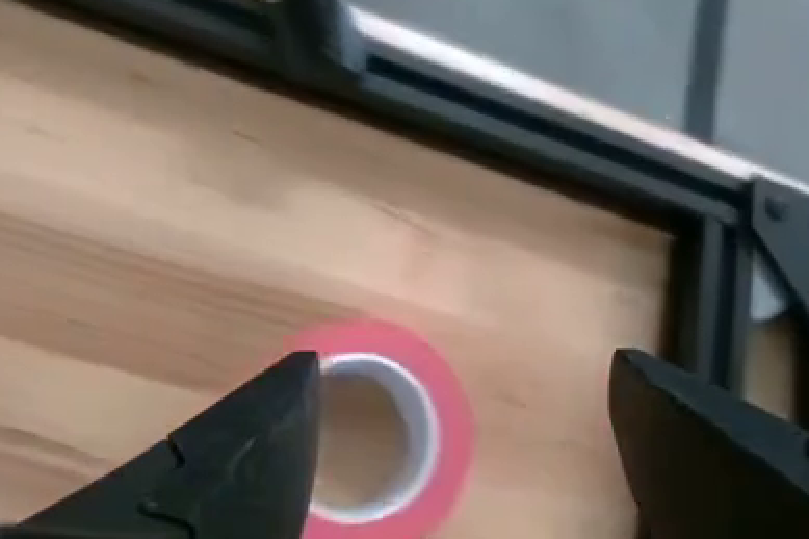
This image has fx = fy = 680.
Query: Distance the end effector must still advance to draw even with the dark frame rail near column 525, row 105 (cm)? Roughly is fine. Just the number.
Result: 13
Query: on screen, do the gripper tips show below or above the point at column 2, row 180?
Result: below
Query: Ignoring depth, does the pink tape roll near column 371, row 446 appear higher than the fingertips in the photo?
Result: no
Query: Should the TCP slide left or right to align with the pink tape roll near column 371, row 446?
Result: left
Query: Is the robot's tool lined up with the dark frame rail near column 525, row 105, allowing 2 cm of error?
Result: no
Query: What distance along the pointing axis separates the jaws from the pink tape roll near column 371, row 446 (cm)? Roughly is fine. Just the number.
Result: 7
